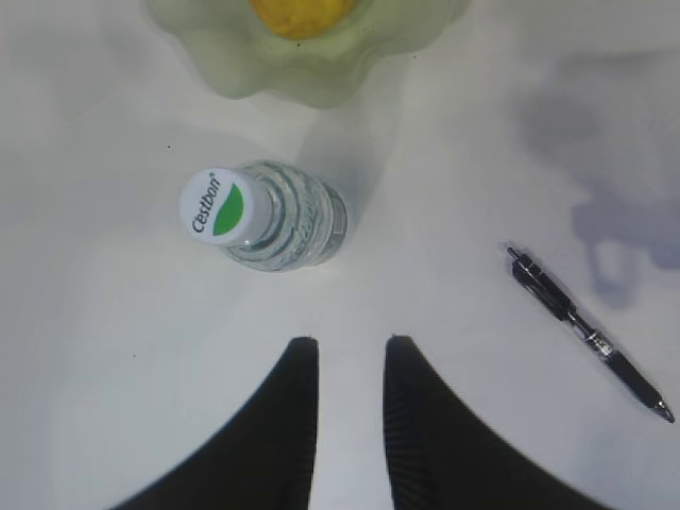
Distance from the claw tips to the pen at 527,271 is estimated at 254 millimetres.
To face the bottle at 270,215 head-on, the hand should translate 32 millimetres left and 3 millimetres up.
The axial distance from the jaws to the bottle at 270,215 is 106 millimetres.
